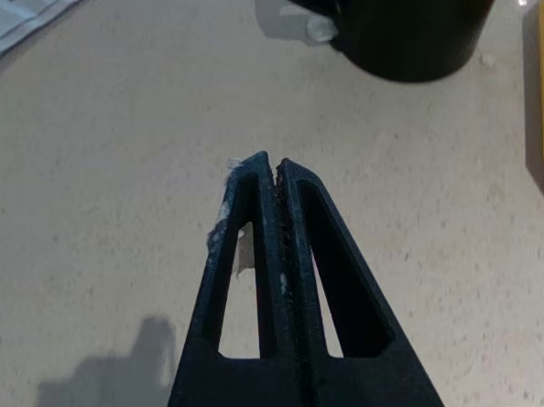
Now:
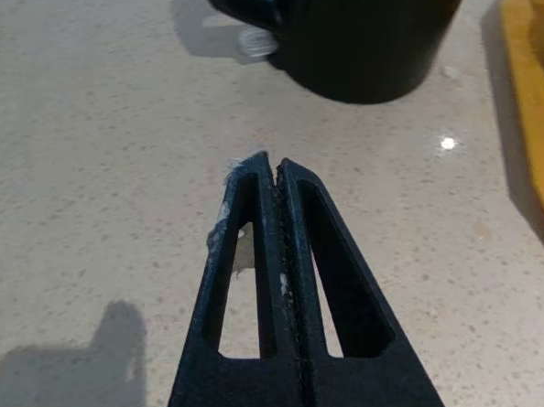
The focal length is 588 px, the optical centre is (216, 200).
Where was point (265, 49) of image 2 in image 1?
[327, 35]
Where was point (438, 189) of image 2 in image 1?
[464, 156]
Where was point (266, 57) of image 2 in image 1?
[328, 41]
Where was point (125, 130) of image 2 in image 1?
[210, 94]
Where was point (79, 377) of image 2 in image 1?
[162, 272]
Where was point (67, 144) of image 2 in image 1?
[164, 102]
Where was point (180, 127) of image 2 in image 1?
[254, 94]
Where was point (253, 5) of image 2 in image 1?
out of view
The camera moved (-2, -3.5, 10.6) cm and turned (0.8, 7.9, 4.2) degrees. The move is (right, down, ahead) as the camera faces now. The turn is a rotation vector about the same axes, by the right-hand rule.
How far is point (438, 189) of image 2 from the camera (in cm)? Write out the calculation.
In image 1: (464, 156)
Lens distortion: small
Corrected for the turn = (464, 156) rotated by (-0.8, -7.9, -4.2) degrees = (370, 152)
Disparity in x = 370 − 438 = -68 px
Pixels from centre = 370 − 216 = 154 px
Depth = (focal length × move right − pixels from centre × move ahead) / disparity = (588 × (-2) − 154 × 10.6) / (-68) = (-1176 − 1632.4) / (-68) = -2808.4 / (-68) = 41.3 cm
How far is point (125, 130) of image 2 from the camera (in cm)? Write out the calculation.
In image 1: (210, 94)
Lens distortion: small
Corrected for the turn = (210, 94) rotated by (-0.8, -7.9, -4.2) degrees = (121, 105)
Disparity in y = 105 − 130 = -25 px
Pixels from centre = 105 − 200 = -95 px
Depth = (focal length × move down − pixels from centre × move ahead) / disparity = (588 × (-3.5) − (-95) × 10.6) / (-25) = (-2058 − (-1007)) / (-25) = -1051 / (-25) = 42.0 cm
